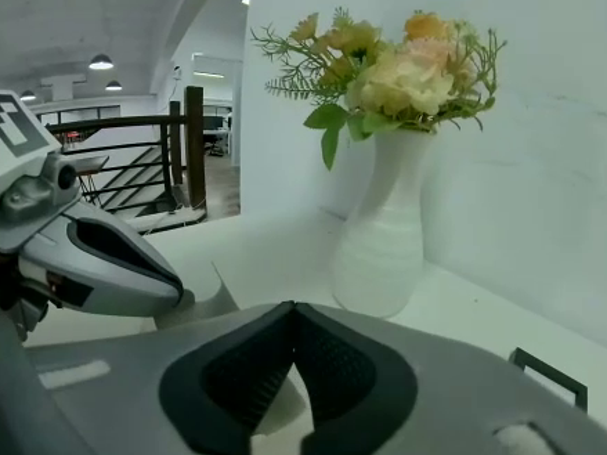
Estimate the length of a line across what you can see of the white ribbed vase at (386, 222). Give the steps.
True span ≈ 6.8 cm
Endpoints: (349, 219), (421, 225)
Apparent span = sqrt((421 - 349)^2 + (225 - 219)^2) = 72 px
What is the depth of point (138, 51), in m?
3.700
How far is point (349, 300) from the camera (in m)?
0.208
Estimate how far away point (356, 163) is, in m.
0.416
